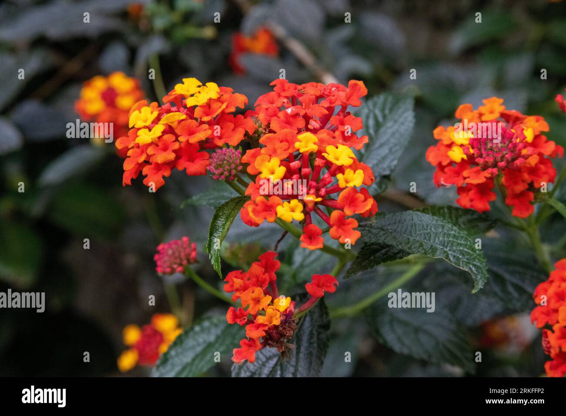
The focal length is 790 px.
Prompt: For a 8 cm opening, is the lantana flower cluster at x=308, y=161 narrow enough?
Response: yep

